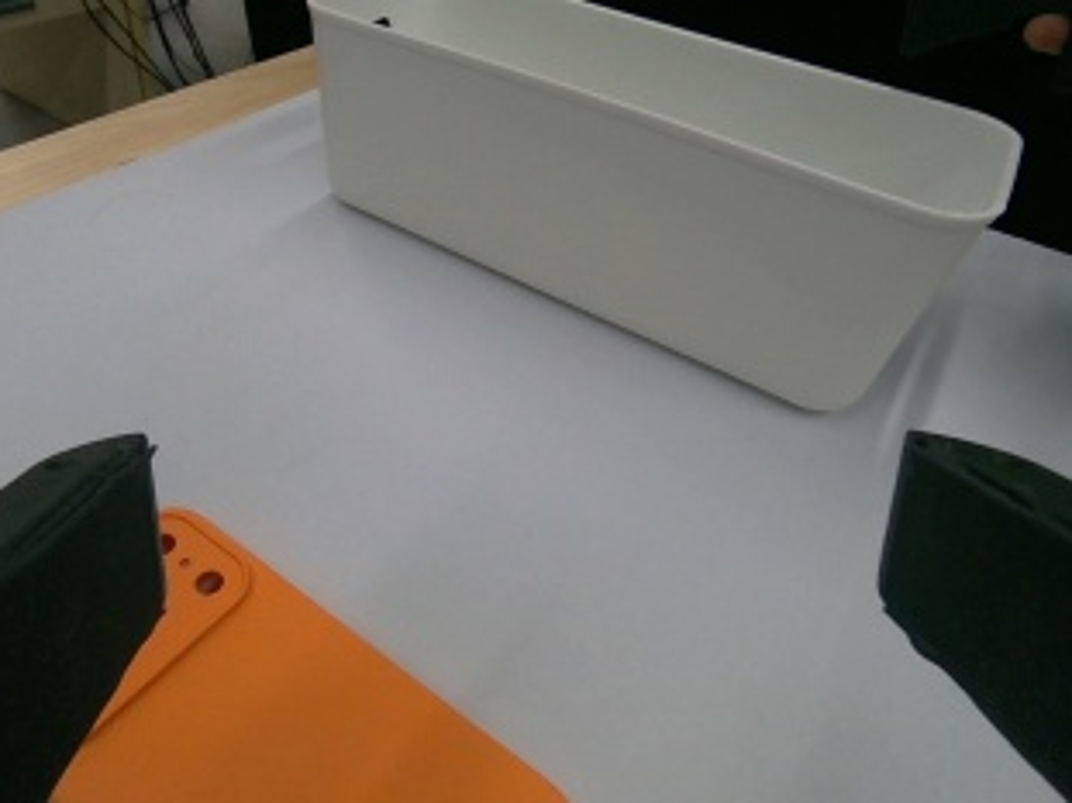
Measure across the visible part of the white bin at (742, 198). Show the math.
Actual span ≈ 25.5 cm
Edges: (323, 101), (947, 275)
Span in the image = √((947 − 323)² + (275 − 101)²) = 648 px
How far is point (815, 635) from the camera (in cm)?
22.5
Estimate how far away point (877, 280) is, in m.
0.24
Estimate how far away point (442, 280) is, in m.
0.34
